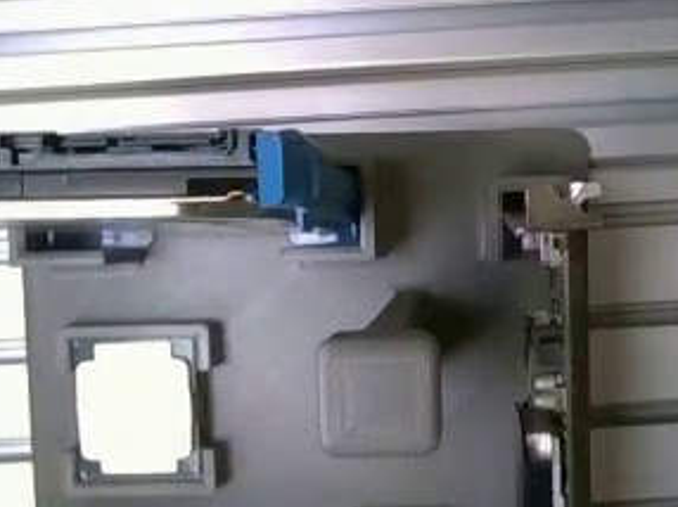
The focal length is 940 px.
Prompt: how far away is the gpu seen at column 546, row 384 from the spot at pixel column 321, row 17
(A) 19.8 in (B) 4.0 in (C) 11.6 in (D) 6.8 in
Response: D

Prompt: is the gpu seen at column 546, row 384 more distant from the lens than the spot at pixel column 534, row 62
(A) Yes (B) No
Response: B

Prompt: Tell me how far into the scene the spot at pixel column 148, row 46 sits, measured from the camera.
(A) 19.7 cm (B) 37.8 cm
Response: B

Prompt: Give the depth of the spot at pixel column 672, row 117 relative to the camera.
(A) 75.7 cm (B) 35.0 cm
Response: B

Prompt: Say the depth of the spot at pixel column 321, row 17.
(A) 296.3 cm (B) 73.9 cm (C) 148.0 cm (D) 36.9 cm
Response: D

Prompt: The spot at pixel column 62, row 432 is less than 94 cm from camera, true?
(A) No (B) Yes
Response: B

